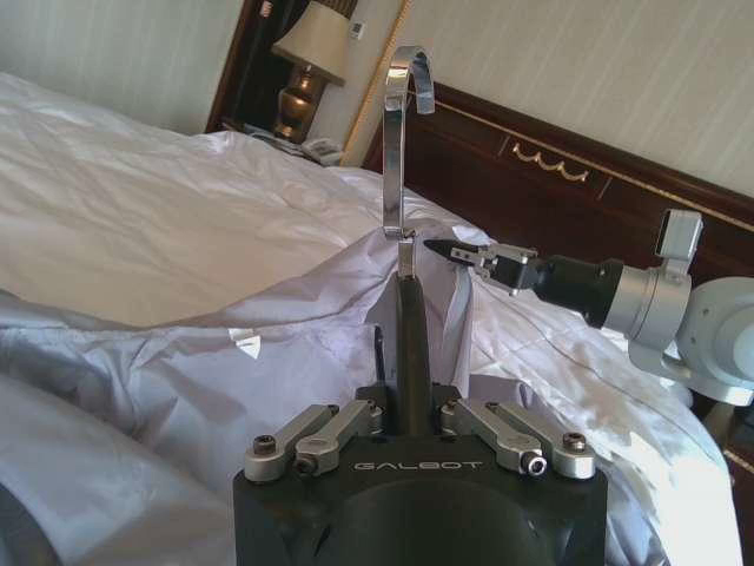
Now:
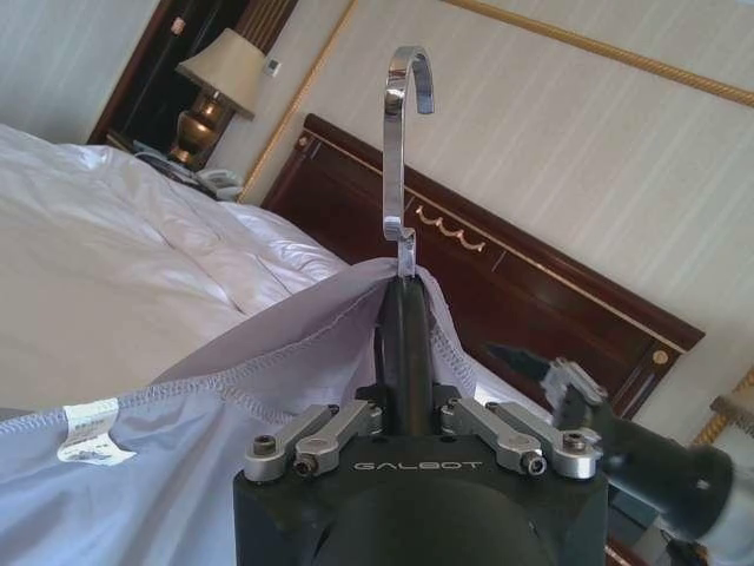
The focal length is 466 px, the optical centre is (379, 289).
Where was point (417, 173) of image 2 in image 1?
[510, 111]
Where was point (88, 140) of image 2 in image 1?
[206, 129]
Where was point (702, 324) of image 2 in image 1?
out of view
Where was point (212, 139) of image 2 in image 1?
[310, 111]
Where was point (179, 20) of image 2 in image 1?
[266, 3]
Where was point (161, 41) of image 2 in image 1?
[254, 26]
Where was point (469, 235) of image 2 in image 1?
[570, 166]
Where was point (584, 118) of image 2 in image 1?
[697, 16]
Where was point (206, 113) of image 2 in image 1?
[302, 87]
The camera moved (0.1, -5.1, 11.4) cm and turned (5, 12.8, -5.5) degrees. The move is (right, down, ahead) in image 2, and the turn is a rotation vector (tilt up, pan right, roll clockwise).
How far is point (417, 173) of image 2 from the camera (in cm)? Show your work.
Match in image 1: (510, 111)
Lens distortion: small
Without the rotation = (510, 111) rotated by (-5, -12.8, 5.5) degrees = (414, 170)
Parallax in x = 414 - 417 = -3 px, too small to triangulate
Depth by eye: about 207.2 cm
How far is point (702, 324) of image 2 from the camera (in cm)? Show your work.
Match in image 1: out of view, so can't triangulate
Depth by eye: about 158.8 cm
